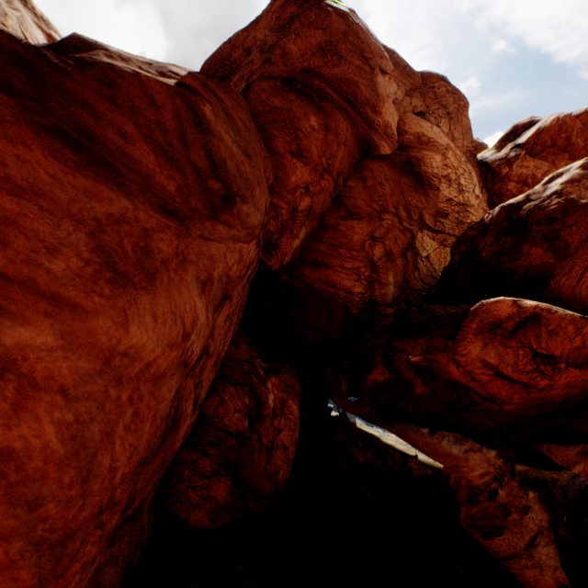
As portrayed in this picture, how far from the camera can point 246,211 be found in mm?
11078

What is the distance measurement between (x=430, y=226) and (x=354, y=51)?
11643 millimetres

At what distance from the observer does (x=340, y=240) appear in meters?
16.8

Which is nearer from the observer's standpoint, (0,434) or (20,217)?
(0,434)

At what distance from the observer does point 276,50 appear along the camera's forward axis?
1817 cm

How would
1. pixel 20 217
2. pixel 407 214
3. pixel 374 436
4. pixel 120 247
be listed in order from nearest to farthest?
pixel 20 217
pixel 120 247
pixel 407 214
pixel 374 436

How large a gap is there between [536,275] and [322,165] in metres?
10.9

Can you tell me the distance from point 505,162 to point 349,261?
1922cm

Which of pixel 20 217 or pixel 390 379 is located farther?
pixel 390 379

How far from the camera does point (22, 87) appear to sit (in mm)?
7328

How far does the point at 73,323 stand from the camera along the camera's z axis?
6102 mm

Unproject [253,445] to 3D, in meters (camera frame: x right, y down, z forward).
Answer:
(-1.74, 6.45, 12.55)

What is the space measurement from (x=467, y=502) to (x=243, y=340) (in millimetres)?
12430

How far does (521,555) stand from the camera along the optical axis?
36.5 ft

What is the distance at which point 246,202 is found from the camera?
1108 cm

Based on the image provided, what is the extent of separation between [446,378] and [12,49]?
1636 cm

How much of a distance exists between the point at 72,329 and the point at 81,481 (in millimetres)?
3060

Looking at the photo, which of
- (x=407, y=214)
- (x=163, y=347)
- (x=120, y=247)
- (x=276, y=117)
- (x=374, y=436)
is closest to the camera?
(x=120, y=247)

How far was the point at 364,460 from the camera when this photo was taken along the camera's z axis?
25.0 meters

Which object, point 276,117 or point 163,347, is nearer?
point 163,347

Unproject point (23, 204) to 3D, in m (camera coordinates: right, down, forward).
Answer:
(-5.37, -1.78, 5.84)

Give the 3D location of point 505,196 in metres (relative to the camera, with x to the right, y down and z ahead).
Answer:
(18.00, -8.32, 24.98)

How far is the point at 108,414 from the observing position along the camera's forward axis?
656 cm
